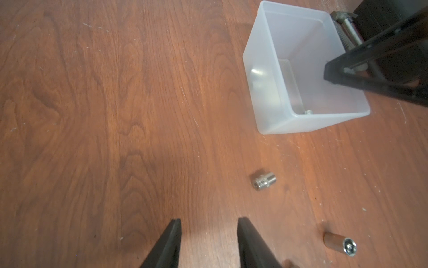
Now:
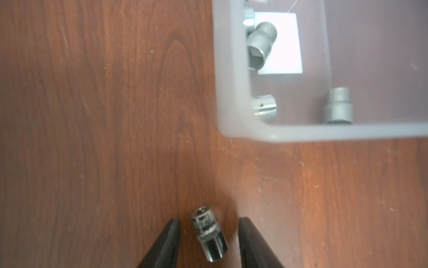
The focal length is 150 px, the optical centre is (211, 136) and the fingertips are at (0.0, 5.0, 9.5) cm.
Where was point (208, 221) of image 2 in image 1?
[264, 180]
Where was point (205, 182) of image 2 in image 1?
[256, 158]
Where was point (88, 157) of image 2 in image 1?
[200, 147]
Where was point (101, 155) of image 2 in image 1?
[206, 146]
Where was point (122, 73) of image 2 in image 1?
[210, 107]
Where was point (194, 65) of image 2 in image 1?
[242, 102]
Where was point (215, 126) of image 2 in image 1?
[257, 130]
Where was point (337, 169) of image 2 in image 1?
[315, 149]
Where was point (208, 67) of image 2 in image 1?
[248, 103]
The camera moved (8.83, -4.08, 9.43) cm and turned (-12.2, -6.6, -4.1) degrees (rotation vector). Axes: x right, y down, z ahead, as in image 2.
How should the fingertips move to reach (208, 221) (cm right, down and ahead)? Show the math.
Same point in image 1: (264, 180)
Lens distortion: small
Without the rotation = (264, 180) rotated by (12.2, 6.6, 4.1) degrees = (279, 152)
Disparity in x = 279 - 208 = 71 px
Pixels from centre = 279 - 211 = 68 px
Depth = (focal length · move right - pixels from centre · move ahead) / disparity = (150 · 8.83 - 68 · 9.43) / 71 = (1324.5 - 641.24) / 71 = 683.26 / 71 = 9.6 cm
Right of the camera ≈ -0.2 cm
Down from the camera ≈ 5.0 cm
Offset = (right, down, depth) - fingertips = (-0.2, 5.0, 9.6) - (0.0, 5.0, 9.5) = (-0.2, 0.0, 0.1) cm
Between the fingers? yes
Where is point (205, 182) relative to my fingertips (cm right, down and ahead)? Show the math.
Same point in image 1: (256, 158)
Lens distortion: small
Without the rotation = (256, 158) rotated by (12.2, 6.6, 4.1) degrees = (274, 130)
Disparity in x = 274 - 205 = 69 px
Pixels from centre = 274 - 211 = 63 px
Depth = (focal length · move right - pixels from centre · move ahead) / disparity = (150 · 8.83 - 63 · 9.43) / 69 = (1324.5 - 594.09) / 69 = 730.41 / 69 = 10.6 cm
Right of the camera ≈ -0.4 cm
Down from the camera ≈ 3.0 cm
Offset = (right, down, depth) - fingertips = (-0.4, 3.0, 10.6) - (0.0, 5.0, 9.5) = (-0.4, -2.0, 1.1) cm
Between the fingers? no
